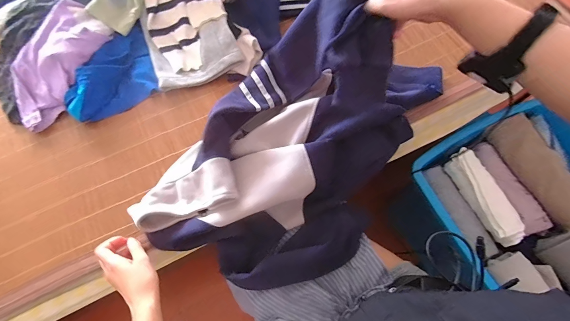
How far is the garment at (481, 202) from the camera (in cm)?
66.5
